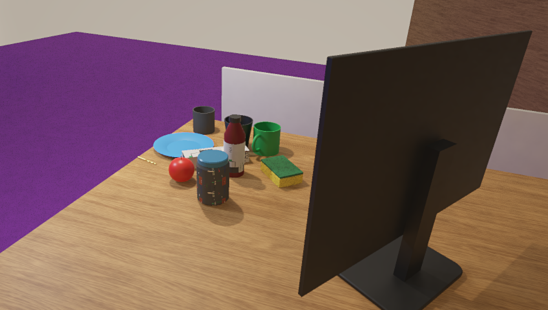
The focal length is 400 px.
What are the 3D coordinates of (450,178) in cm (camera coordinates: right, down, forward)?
(33.7, 4.5, 77.2)

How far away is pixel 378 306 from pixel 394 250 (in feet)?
0.533

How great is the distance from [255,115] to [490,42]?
1.108 metres

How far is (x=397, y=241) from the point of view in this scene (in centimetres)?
85.7

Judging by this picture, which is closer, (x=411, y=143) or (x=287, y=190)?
(x=411, y=143)

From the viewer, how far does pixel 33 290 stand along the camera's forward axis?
0.687 meters

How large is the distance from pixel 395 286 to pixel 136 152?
2.371m

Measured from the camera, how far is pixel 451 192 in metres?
0.804

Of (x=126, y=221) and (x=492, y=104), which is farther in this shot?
(x=126, y=221)

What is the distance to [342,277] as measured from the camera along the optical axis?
75.3 centimetres

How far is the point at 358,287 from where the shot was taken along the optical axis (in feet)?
2.390

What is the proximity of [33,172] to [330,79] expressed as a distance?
8.282ft

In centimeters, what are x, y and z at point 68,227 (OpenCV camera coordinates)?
(-43.2, 15.1, 84.6)

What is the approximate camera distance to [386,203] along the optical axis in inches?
25.10

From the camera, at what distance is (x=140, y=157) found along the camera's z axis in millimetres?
1138

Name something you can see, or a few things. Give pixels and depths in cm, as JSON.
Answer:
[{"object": "mug", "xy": [203, 120], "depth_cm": 129.7}, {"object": "plate", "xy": [181, 143], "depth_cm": 123.9}, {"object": "bottle", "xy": [235, 146], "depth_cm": 103.7}, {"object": "monitor", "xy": [402, 161], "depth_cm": 61.8}]

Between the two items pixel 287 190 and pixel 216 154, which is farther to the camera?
pixel 287 190

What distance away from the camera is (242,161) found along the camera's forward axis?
3.512 feet
